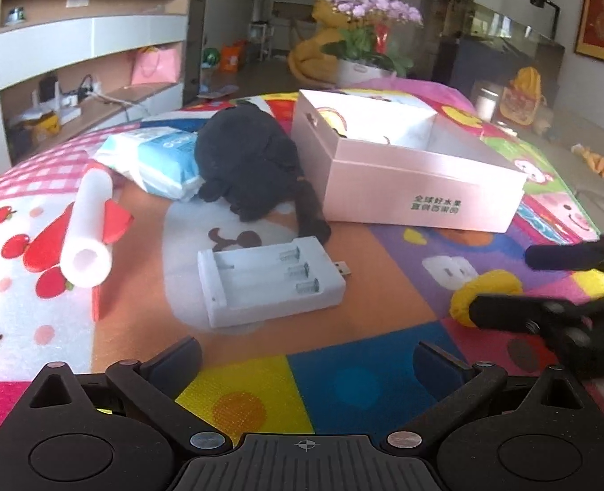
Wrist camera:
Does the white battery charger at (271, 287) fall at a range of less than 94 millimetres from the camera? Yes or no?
no
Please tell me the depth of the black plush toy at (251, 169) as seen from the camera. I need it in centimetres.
22.0 centimetres
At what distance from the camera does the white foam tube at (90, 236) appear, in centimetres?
14.2 centimetres
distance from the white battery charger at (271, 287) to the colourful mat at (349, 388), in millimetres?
68 millimetres
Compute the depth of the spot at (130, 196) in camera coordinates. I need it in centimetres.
25.9 centimetres
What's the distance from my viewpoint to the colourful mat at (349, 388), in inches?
5.8 inches
